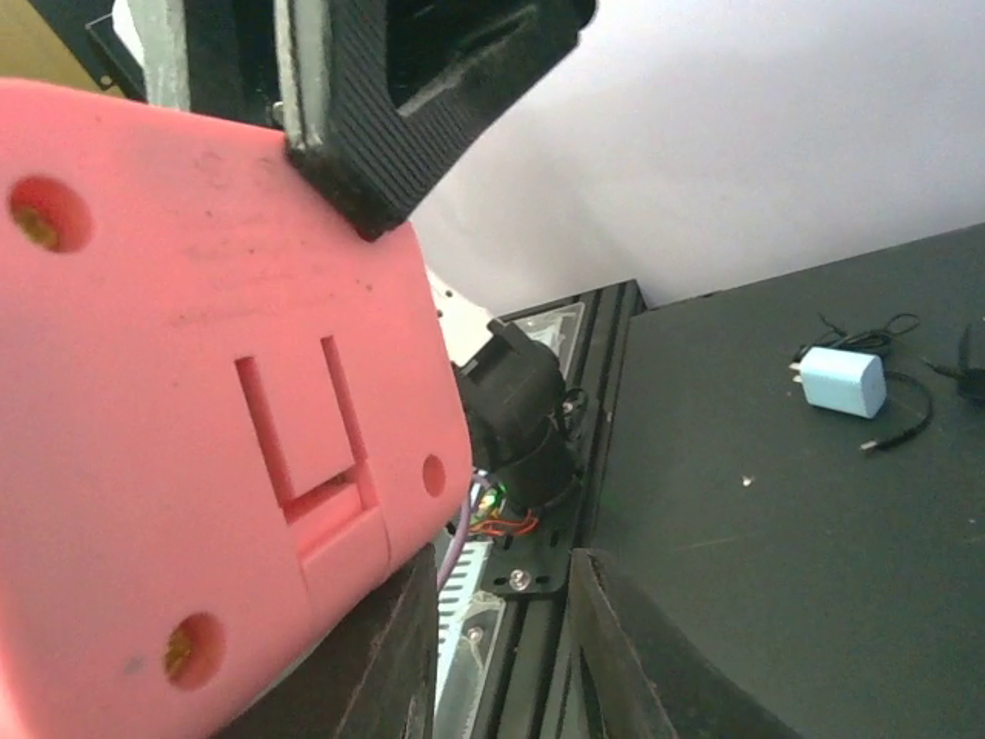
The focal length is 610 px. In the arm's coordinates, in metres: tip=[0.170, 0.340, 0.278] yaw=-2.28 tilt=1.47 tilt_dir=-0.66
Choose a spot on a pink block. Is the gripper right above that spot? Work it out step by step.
Pink block: pixel (234, 431)
Where the gripper would land: (503, 581)
Offset right in the image ≈ -0.003 m
Offset up in the image ≈ -0.017 m (measured in the arm's xy plane; from this camera angle, the point appears above the landing spot)
Image right, in the arm's axes = (cos(yaw), sin(yaw)) = (cos(-2.28), sin(-2.28)) = (-0.651, -0.759)
Image up, in the arm's axes = (-sin(yaw), cos(yaw)) = (0.759, -0.651)
Move = offset right × image right + offset up × image up = -0.003 × (-0.651, -0.759) + (-0.017) × (0.759, -0.651) = (-0.011, 0.013) m
New position = tip + move = (0.170, 0.340) + (-0.011, 0.013) = (0.159, 0.353) m
Length of the move = √((-0.011)² + 0.013²) = 0.017 m
Lined up (within 0.02 m)? 0.017 < 0.02, so yes
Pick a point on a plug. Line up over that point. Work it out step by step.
Plug: pixel (842, 381)
Where the gripper would land: (503, 581)
Offset right in the image ≈ 0.145 m
Offset up in the image ≈ 0.278 m
Image right, in the arm's axes = (cos(yaw), sin(yaw)) = (cos(-2.28), sin(-2.28)) = (-0.651, -0.759)
Image up, in the arm's axes = (-sin(yaw), cos(yaw)) = (0.759, -0.651)
Move = offset right × image right + offset up × image up = 0.145 × (-0.651, -0.759) + 0.278 × (0.759, -0.651) = (0.117, -0.291) m
New position = tip + move = (0.170, 0.340) + (0.117, -0.291) = (0.287, 0.049) m
Length of the move = √(0.117² + (-0.291)²) = 0.314 m
Already lined up (within 0.02 m)? 0.314 ≥ 0.02, so no
